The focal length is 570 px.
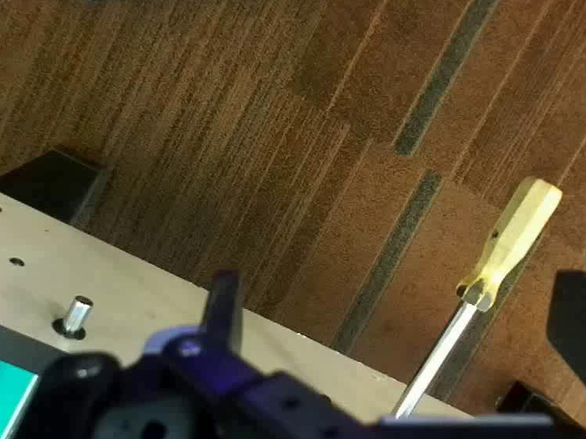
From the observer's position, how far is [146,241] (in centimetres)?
133.7

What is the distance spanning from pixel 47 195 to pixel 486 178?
1.036m

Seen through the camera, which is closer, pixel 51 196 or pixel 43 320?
pixel 43 320

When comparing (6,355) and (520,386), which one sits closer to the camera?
(6,355)

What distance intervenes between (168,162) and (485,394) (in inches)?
42.31

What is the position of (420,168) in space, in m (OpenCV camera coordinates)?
(0.313, -0.127, 1.415)

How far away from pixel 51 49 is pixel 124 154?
0.865ft

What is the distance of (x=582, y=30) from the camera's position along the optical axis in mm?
1417

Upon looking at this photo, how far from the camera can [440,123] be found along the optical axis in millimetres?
1400

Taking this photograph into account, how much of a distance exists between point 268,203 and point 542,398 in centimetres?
93.9

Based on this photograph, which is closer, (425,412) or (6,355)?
(6,355)

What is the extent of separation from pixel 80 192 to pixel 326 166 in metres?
0.575

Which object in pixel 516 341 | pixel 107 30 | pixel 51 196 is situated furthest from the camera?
pixel 516 341

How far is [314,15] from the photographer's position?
1296mm

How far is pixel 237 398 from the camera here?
0.093m

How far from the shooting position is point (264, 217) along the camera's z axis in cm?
137.5

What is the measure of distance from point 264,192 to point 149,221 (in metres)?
0.277

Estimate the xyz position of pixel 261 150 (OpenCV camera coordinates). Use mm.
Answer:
(-75, -162, 1339)

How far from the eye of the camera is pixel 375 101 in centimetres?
136.1

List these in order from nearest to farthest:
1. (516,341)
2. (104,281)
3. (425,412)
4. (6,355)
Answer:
(6,355)
(104,281)
(425,412)
(516,341)

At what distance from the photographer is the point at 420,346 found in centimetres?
152.5

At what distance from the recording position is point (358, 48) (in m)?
1.329

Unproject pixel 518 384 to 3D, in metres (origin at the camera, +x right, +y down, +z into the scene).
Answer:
(0.633, 0.466, 1.612)
